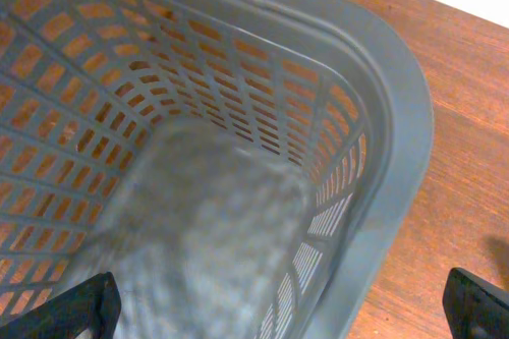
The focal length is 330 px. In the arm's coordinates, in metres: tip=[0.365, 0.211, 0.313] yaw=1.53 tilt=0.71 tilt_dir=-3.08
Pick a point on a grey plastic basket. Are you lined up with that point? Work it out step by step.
Grey plastic basket: pixel (92, 62)
Where the gripper would land if it went straight down: (305, 263)
Error right in the picture ≈ -0.188 m
Error up in the picture ≈ 0.176 m
Picture right, in the arm's axes = (cos(yaw), sin(yaw)) = (cos(1.53), sin(1.53)) = (0.041, 0.999)
Picture up, in the arm's axes = (-sin(yaw), cos(yaw)) = (-0.999, 0.041)
Move = error right × picture right + error up × picture up = -0.188 × (0.041, 0.999) + 0.176 × (-0.999, 0.041) = (-0.184, -0.181) m
Target = tip + move = (0.365, 0.211) + (-0.184, -0.181) = (0.181, 0.030) m
Distance to move = √((-0.184)² + (-0.181)²) = 0.258 m
Lined up (within 0.02 m)? 0.258 ≥ 0.02, so no
